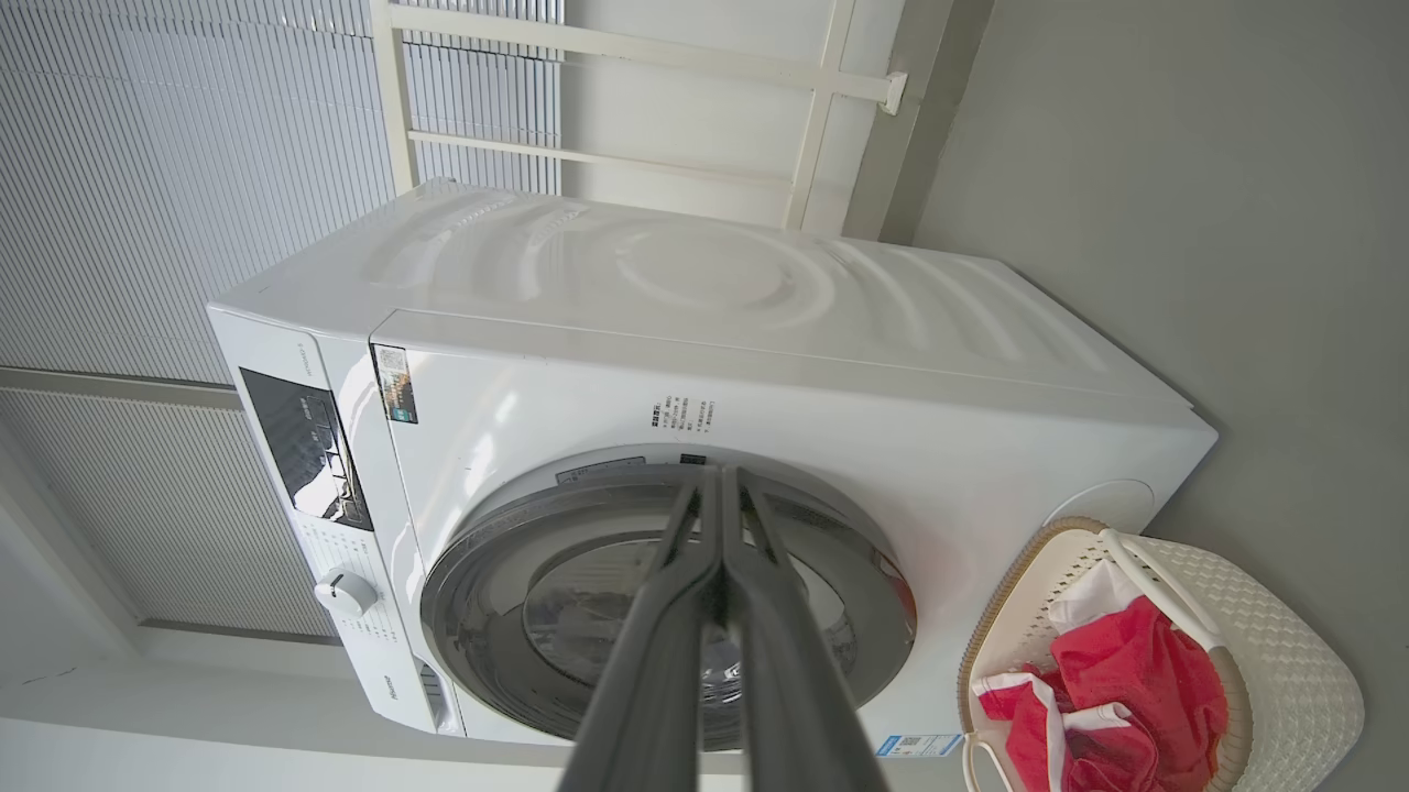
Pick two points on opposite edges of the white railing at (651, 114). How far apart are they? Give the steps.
Real span ≈ 90.2 cm
Edges: (383, 114), (827, 114)
Apparent span = 827 - 383 = 444 px
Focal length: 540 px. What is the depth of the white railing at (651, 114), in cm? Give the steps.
Depth = focal length × real span / apparent span = 540 × 90.2 / 444 = 109.7 cm
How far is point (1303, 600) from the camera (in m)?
0.398
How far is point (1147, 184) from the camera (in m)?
0.583
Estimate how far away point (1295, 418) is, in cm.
41.9
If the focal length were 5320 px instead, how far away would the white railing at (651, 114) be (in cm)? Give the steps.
Depth = focal length × real span / apparent span = 5320 × 90.2 / 444 = 1080.8 cm
